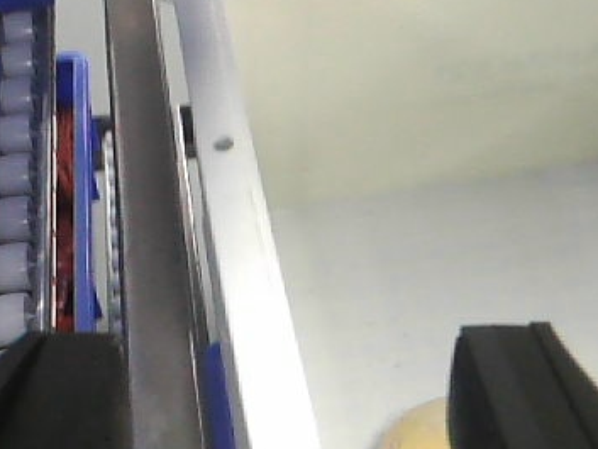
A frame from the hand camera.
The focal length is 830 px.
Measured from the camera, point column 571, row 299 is 47 cm away.
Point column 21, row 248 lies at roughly 52 cm from the camera.
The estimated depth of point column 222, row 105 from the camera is 29 cm.
